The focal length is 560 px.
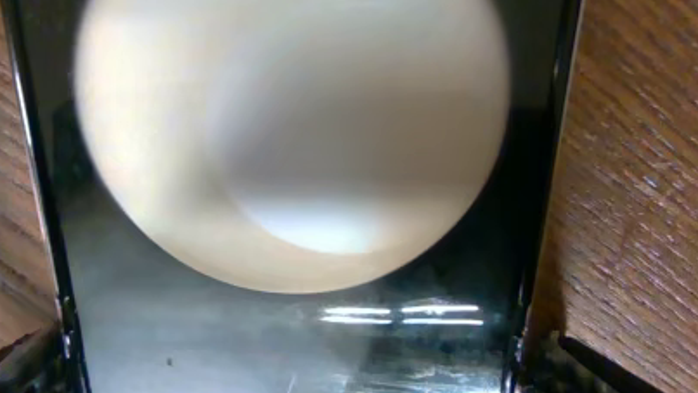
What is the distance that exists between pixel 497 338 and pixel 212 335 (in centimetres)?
4.6

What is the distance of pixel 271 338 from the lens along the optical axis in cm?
8.9

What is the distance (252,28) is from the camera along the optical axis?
0.07 meters

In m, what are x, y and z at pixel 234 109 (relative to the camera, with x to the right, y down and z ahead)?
(-0.015, -0.011, 0.072)

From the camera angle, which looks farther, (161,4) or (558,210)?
(558,210)

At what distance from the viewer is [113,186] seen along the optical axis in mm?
77

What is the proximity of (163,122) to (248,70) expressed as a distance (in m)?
0.01

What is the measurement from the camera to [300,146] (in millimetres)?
74

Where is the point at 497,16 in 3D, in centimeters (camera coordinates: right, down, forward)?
(1.9, -2.3, 7.2)

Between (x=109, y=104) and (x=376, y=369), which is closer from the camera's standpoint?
(x=109, y=104)

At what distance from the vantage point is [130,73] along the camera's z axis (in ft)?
0.23

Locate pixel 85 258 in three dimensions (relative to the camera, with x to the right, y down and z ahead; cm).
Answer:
(-4.0, 1.0, 8.4)

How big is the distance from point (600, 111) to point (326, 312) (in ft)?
0.17

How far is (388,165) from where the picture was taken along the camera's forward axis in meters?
0.08

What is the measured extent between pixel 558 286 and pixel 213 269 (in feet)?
0.18

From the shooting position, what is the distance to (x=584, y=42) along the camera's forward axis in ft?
0.26

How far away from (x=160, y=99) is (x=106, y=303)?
0.04 meters

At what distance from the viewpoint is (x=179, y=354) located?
0.09 m

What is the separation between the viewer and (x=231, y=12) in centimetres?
6.7

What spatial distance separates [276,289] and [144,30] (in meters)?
0.04
